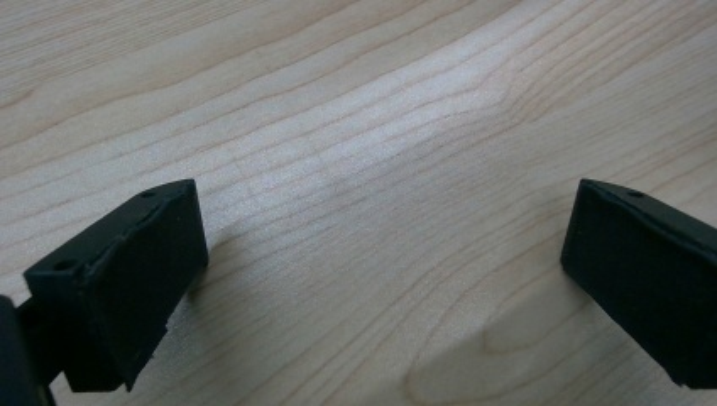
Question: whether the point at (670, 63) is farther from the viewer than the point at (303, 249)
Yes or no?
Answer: yes

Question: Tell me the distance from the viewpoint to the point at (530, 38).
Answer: 12.7 cm

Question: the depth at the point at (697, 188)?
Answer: 10.5 cm

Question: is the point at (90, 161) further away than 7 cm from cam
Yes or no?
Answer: yes

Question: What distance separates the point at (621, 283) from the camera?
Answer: 7.0 cm

